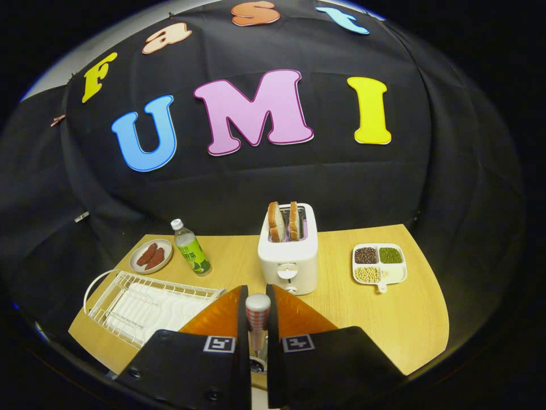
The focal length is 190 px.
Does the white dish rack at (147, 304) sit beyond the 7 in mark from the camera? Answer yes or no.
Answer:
yes
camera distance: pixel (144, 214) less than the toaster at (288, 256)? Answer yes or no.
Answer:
no
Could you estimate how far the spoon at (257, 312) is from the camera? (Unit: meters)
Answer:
approx. 0.090 m
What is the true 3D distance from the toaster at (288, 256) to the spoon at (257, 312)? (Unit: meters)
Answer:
approx. 0.251 m
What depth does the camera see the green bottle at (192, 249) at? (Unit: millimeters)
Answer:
approx. 449 mm
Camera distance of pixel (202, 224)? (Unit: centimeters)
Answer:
approx. 74.7 cm
